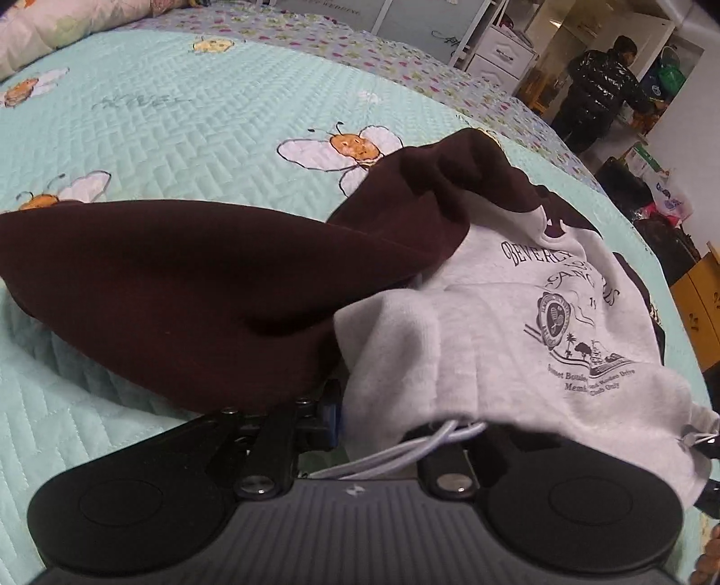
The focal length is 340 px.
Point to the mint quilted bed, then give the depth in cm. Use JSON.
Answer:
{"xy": [158, 113], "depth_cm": 27.5}

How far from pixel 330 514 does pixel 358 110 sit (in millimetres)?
489

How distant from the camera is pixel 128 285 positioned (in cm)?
12.5

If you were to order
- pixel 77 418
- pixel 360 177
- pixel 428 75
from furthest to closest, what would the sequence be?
pixel 428 75
pixel 360 177
pixel 77 418

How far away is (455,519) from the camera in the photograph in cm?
5.1

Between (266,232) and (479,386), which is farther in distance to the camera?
(266,232)

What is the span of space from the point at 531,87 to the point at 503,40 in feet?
7.917

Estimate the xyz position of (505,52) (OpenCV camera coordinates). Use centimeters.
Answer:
(96.2, -162.0, 151.5)

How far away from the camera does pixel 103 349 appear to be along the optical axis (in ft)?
0.386

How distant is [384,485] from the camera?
61 millimetres

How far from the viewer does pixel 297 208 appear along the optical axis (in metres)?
0.255

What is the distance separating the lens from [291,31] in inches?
26.41

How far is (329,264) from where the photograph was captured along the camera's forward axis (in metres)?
0.159

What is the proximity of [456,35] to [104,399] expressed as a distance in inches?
92.78

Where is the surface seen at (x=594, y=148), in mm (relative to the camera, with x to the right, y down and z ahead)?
(1777, -1172, 1802)

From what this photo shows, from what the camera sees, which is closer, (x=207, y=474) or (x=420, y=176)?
(x=207, y=474)

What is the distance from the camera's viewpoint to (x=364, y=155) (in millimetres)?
345

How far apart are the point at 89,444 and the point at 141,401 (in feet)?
0.125

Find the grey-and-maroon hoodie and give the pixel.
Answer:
(518,324)
